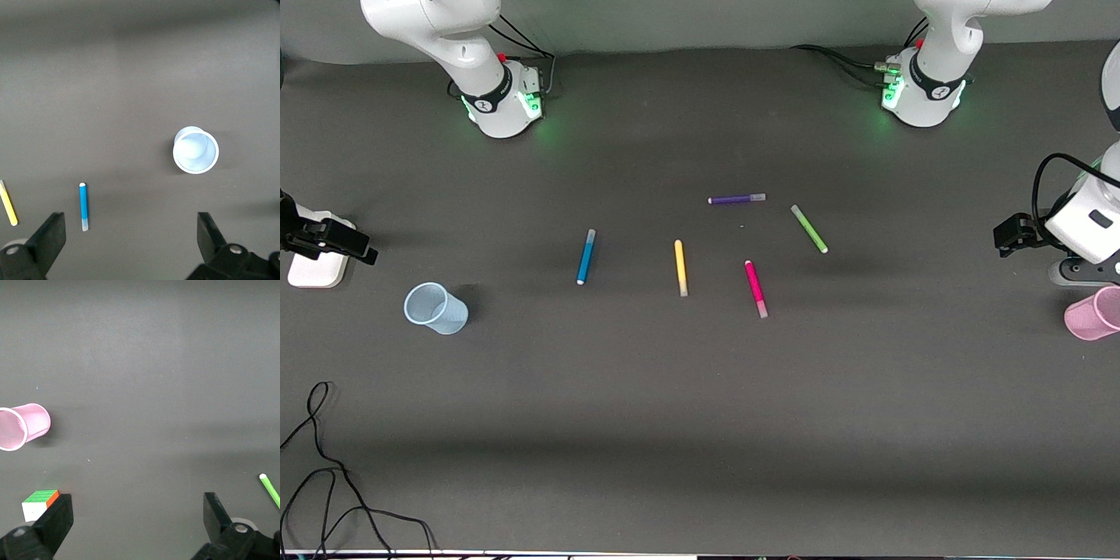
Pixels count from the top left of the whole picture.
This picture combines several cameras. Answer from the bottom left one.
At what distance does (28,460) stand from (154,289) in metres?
0.50

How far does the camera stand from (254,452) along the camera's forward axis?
0.49 meters

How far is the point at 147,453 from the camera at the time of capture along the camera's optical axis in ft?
1.75

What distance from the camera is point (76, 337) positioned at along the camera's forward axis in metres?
0.50

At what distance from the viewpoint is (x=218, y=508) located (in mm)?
124

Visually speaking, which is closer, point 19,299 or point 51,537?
point 51,537

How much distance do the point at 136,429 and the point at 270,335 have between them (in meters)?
0.34

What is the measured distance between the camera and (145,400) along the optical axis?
509 millimetres

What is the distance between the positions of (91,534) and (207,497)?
0.55 meters

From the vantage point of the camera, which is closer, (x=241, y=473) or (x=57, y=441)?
(x=241, y=473)

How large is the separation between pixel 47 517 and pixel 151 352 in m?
0.42

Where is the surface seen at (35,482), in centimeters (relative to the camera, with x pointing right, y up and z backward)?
(-26.7, -16.1, -58.9)

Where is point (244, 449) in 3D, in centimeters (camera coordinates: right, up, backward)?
(23.6, -6.8, -49.8)

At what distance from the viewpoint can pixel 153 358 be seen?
1.604ft

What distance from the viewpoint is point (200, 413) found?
49.6 centimetres

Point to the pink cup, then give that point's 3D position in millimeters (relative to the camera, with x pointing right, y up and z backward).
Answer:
(16, 427), at (-272, -16, -511)

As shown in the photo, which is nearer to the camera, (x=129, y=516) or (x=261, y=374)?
(x=261, y=374)

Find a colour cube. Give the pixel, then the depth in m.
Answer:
(41, 503), 0.527 m

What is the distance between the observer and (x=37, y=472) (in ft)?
1.91
